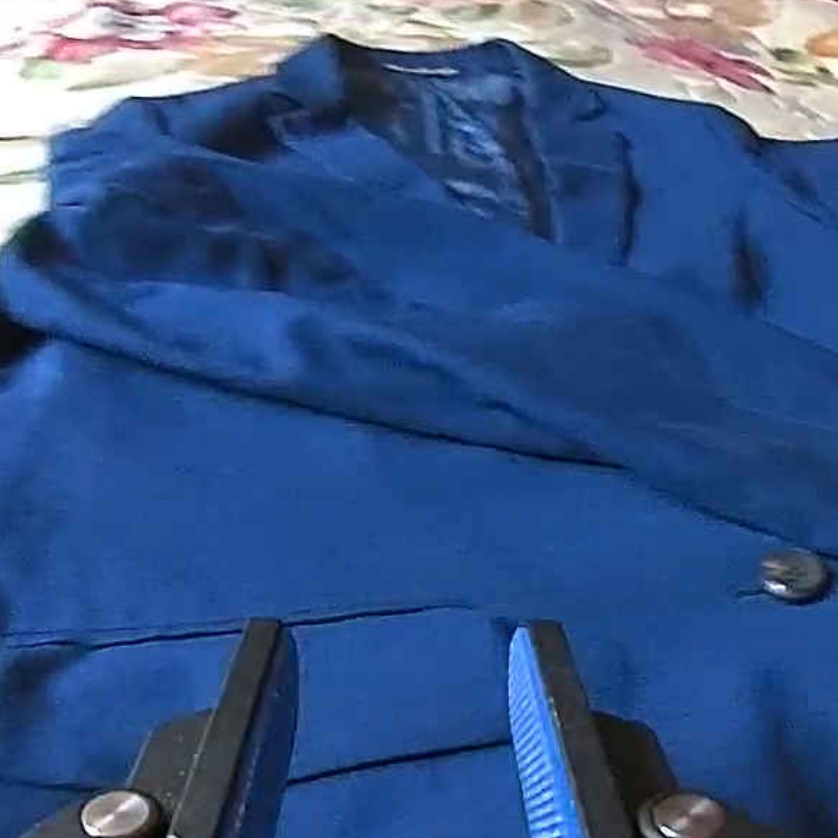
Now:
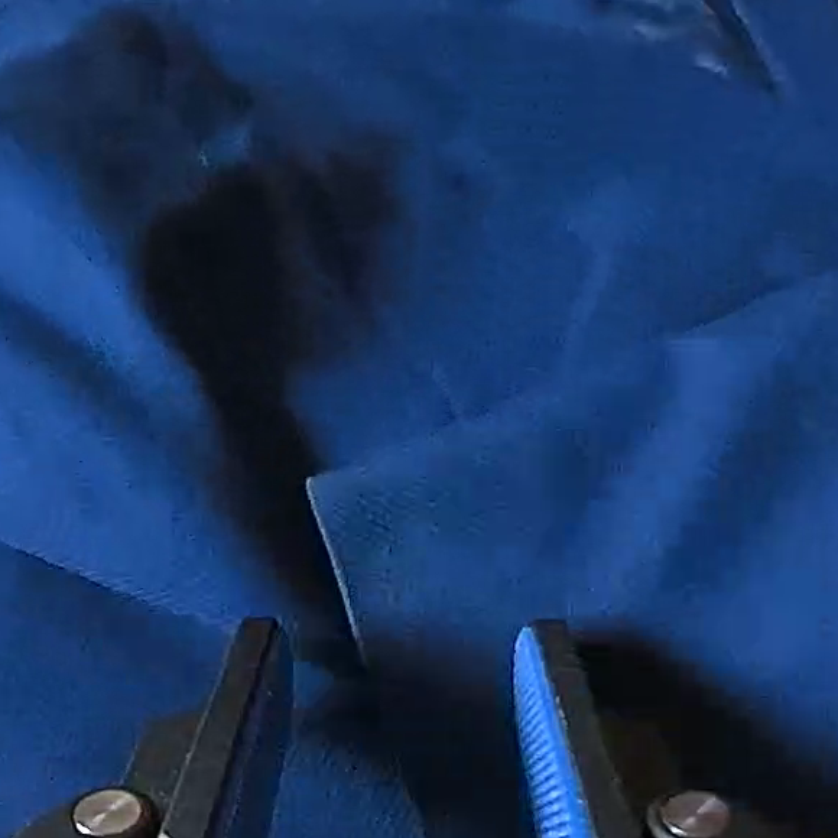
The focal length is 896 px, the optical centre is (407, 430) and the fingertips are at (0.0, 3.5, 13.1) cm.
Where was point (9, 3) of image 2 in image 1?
[113, 147]
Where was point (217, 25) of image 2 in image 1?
[233, 179]
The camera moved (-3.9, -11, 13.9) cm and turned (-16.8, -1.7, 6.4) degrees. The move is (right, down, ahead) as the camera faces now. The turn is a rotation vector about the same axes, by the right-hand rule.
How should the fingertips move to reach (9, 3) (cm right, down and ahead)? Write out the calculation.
Match in image 1: (113, 147)
Lens distortion: too large to triangulate
Depth ≈ 20.4 cm
Right of the camera ≈ -10.7 cm
Down from the camera ≈ -11.5 cm
Offset = (right, down, depth) - fingertips = (-10.7, -11.5, 20.4) - (0.0, 3.5, 13.1) = (-10.7, -15.0, 7.3) cm
Would the fingertips close on that exact spot? no
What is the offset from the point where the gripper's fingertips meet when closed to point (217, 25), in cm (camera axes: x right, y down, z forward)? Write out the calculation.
Match in image 1: (233, 179)
Lens distortion: too large to triangulate
Depth ≈ 18.1 cm
Right of the camera ≈ -4.2 cm
Down from the camera ≈ -9.0 cm
Offset = (right, down, depth) - fingertips = (-4.2, -9.0, 18.1) - (0.0, 3.5, 13.1) = (-4.2, -12.5, 5.0) cm
Would the fingertips close on that exact spot? no
